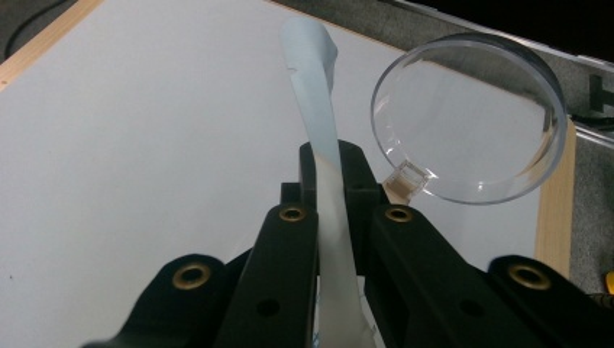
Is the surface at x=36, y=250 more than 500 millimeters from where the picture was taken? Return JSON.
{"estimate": false}
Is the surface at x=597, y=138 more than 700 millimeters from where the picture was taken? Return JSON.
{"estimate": true}
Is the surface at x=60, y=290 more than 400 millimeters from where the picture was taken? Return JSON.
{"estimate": false}
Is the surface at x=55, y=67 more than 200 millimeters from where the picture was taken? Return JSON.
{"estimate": true}
